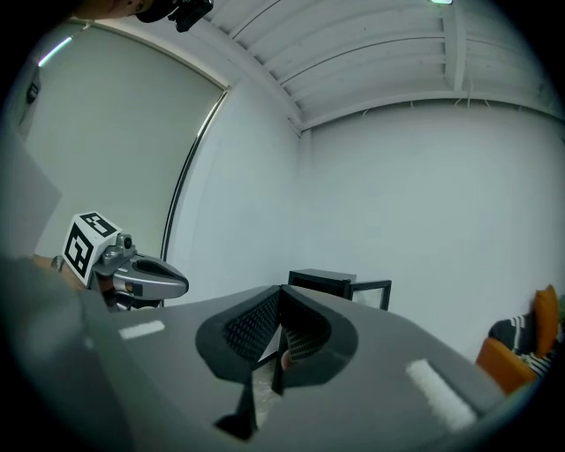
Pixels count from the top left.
### Determine whether pixel [251, 307] is positioned at a distance of less than 4 cm from the camera. Return a boolean.
False

### what depth is pixel [371, 151] at
Answer in a sentence.
It's 104.2 cm away.

### does the camera sit more than 150 cm from pixel [369, 229]
Return a boolean.
False

### depth from camera for pixel [159, 235]
Tell me briefly.
Roughly 63.2 cm from the viewpoint.

### Camera distance of pixel [330, 108]? Answer in a sentence.
Pixel [330, 108] sits about 121.5 cm away.

